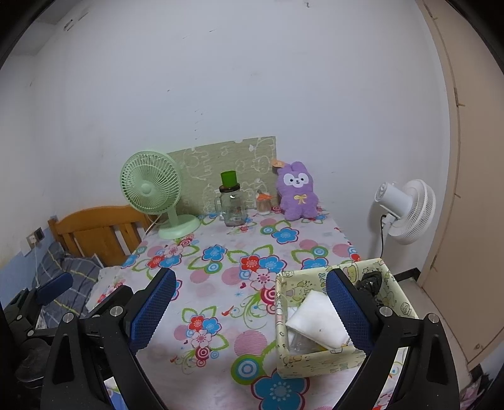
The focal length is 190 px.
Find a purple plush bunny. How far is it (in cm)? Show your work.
Pixel: (294, 183)
Edges: (280, 194), (313, 188)
Span in pixels = sqrt((313 - 280)^2 + (194 - 188)^2) = 34 px
True span: about 12.2 cm
Distance from the camera = focal length * true span / span in pixels = 190 * 12.2 / 34 = 68.2 cm
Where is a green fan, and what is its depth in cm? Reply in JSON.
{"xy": [151, 183], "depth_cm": 52.8}
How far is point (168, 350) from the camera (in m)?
0.274
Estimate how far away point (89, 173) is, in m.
0.724
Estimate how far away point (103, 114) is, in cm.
61.1
